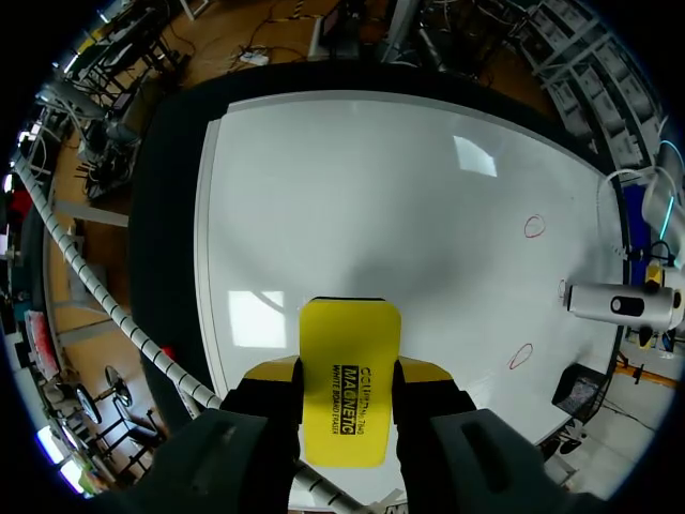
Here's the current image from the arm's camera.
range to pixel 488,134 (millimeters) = 207
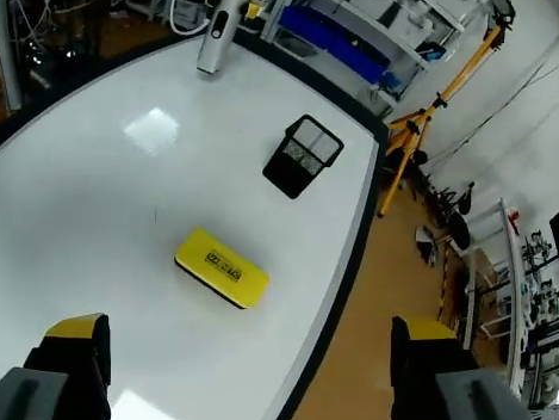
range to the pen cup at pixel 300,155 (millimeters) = 347
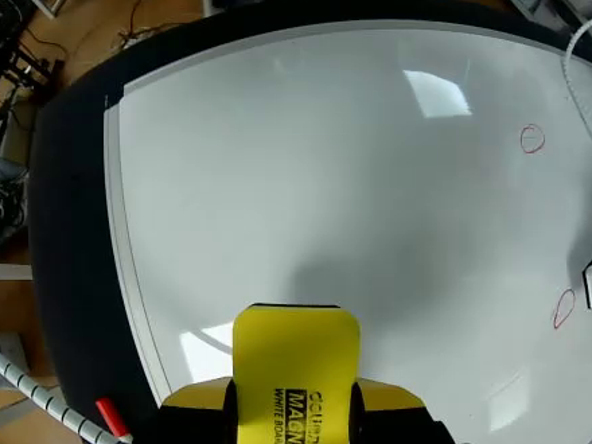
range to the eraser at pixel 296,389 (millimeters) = 88
